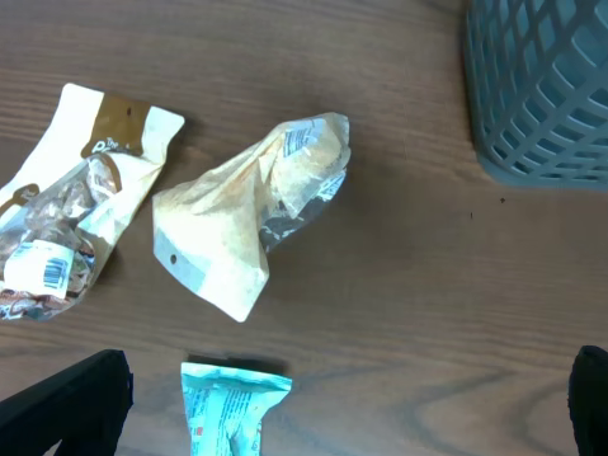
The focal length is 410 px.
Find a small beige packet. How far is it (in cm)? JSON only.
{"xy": [216, 230], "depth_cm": 31.4}
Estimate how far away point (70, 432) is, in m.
0.078
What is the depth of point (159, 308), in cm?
34.7
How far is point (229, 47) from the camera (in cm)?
43.8
